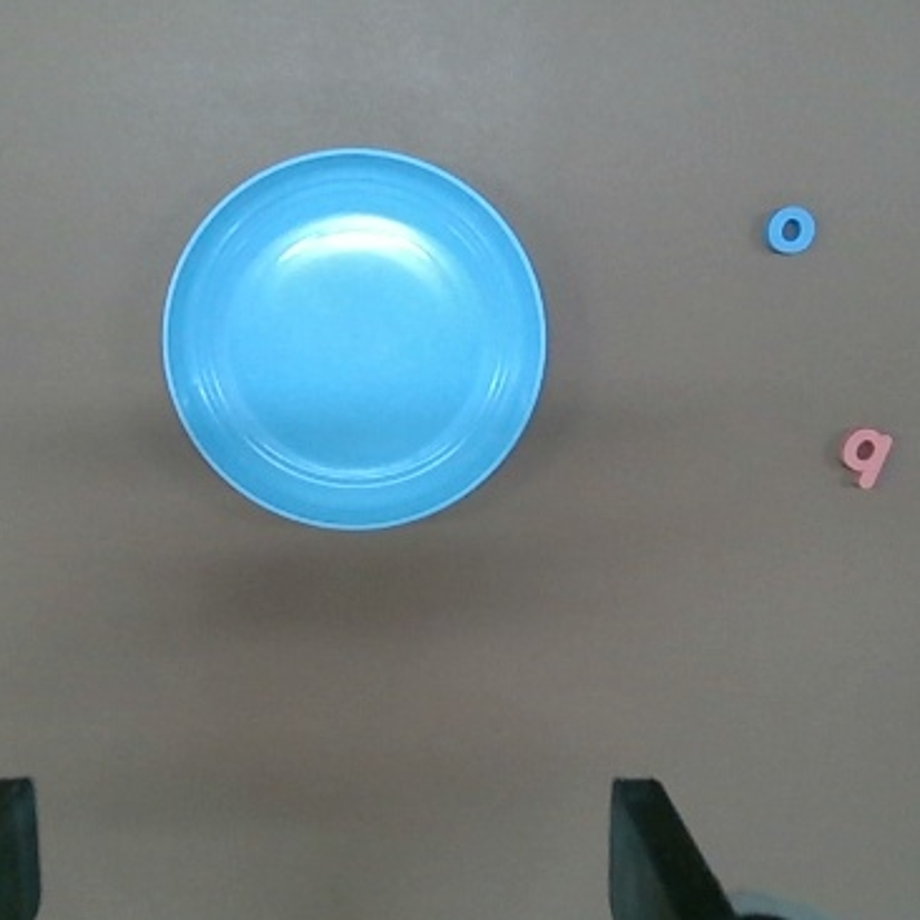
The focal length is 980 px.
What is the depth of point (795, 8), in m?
0.499
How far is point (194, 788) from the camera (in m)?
0.575
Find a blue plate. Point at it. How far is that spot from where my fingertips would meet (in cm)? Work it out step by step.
Where the fingertips would meet: pixel (326, 799), depth ≈ 16.4 cm
Blue plate: pixel (355, 333), depth ≈ 51.9 cm
Ahead = object depth - fingertip depth = 51.9 - 16.4 = 35.5 cm
Right of the fingertips ≈ -0.7 cm
Down from the fingertips ≈ -11.4 cm
Straight-line distance = √(ahead² + right² + down²) = √(35.5² + (-0.7)² + (-11.4)²) = 37.3 cm
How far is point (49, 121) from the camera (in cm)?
50.0
